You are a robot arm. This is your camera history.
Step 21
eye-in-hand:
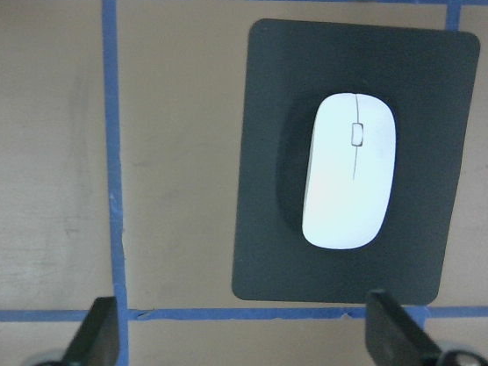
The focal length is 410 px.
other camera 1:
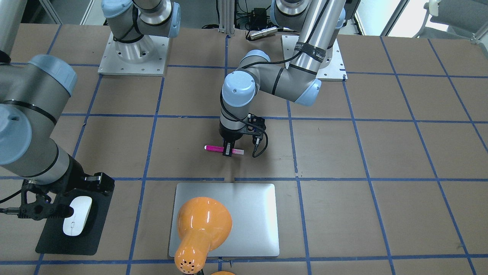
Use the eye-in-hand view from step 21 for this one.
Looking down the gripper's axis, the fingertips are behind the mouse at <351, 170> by 119 mm.
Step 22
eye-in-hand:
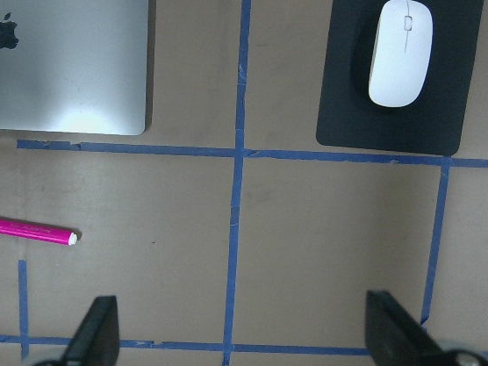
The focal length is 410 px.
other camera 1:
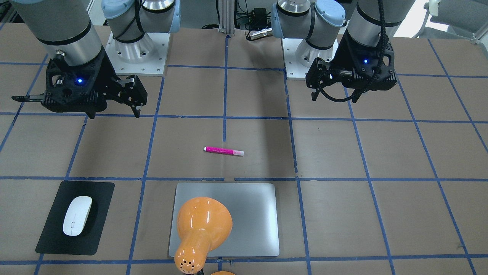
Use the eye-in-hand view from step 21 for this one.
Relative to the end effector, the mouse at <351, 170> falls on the right.
